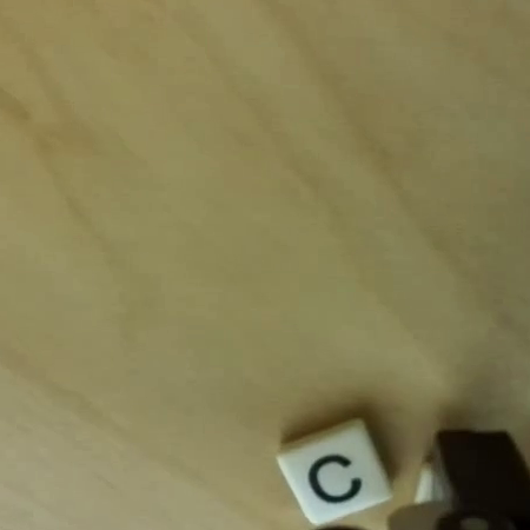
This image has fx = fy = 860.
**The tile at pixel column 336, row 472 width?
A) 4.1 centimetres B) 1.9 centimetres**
B

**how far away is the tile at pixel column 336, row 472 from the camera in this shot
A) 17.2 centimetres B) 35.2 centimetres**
A

